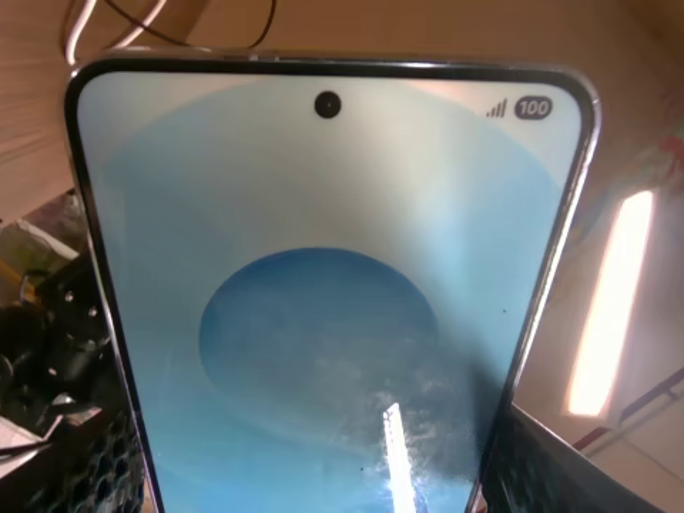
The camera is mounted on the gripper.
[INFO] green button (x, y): Not in view
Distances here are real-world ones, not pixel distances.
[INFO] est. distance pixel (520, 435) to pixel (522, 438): 1 mm
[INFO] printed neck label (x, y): Not found
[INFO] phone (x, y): (329, 287)
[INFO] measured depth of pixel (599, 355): 1830 mm
